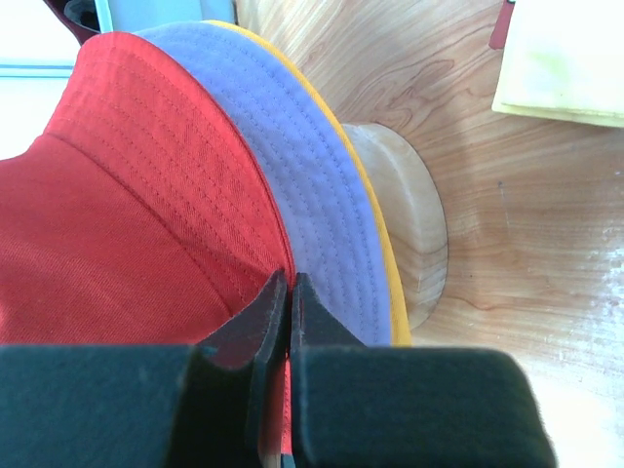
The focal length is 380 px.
Q1. Is the point at [194, 215] out past 30 cm from the camera?
A1. no

Q2. How far into the scene is the point at [376, 440], counting from the camera?
A2. 2.9 cm

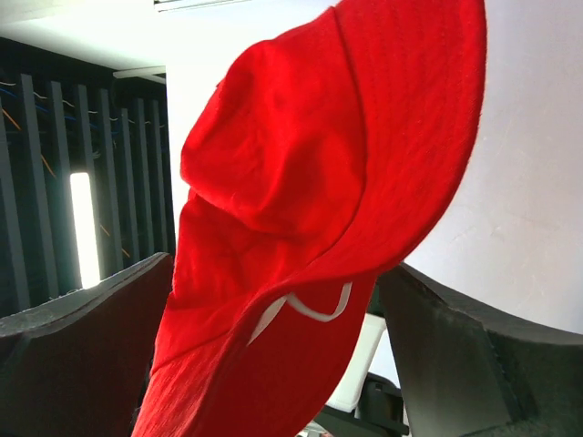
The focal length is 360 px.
Q3. Is the point at [446, 357] out past 10 cm from the camera?
A3. no

Q4. How far into the scene is the point at [499, 230], counting from the camera?
A4. 71.1 cm

